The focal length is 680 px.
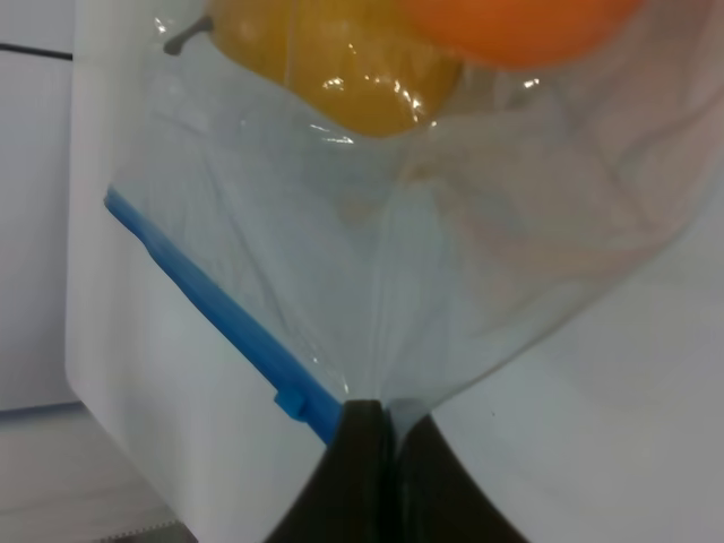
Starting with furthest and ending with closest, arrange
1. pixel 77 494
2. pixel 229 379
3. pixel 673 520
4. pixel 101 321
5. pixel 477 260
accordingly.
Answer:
pixel 77 494
pixel 101 321
pixel 229 379
pixel 477 260
pixel 673 520

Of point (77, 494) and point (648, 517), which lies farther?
point (77, 494)

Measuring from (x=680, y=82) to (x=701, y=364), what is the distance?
8.2 cm

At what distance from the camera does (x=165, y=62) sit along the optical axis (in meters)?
0.471

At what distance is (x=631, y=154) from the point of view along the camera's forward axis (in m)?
0.212

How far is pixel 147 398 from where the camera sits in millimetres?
506

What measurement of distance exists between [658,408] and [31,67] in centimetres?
58.1

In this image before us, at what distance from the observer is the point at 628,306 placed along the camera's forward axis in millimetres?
216

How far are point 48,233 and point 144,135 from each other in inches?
8.43

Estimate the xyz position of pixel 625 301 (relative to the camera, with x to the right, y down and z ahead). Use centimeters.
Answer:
(8.4, 0.8, 21.7)

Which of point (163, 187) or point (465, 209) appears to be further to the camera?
point (163, 187)

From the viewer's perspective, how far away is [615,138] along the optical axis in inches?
8.50

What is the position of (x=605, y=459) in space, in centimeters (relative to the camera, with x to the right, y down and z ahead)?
(8.0, 6.0, 22.4)

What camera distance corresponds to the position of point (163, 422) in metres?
0.486

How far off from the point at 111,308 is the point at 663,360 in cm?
45.6

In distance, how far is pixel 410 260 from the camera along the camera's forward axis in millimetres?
287

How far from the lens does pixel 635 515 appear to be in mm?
217
